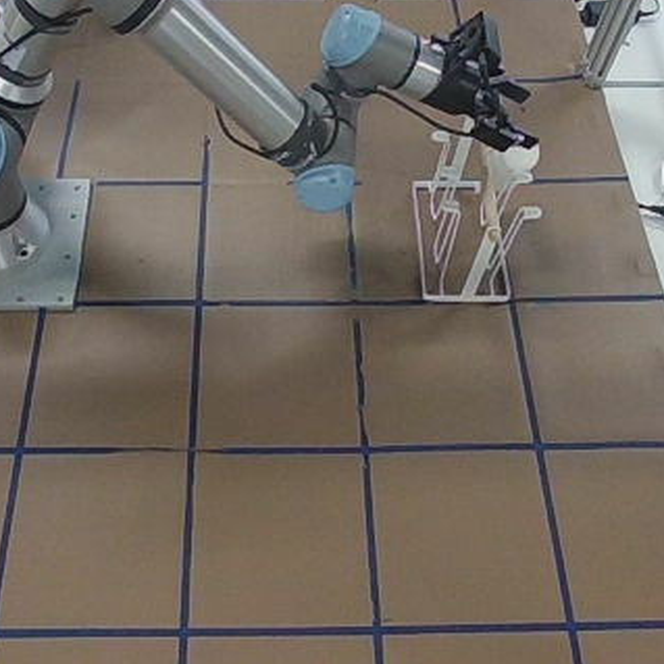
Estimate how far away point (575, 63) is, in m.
1.42
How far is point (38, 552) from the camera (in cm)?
99.5
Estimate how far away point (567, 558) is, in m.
0.98
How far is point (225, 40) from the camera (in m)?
0.85
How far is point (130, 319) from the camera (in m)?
1.17
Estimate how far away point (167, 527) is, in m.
1.01
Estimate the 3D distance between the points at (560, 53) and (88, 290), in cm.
98.2
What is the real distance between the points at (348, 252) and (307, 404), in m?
0.28
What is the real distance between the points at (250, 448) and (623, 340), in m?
0.58
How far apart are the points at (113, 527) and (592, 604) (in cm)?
61.4
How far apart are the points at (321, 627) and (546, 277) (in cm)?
63.1
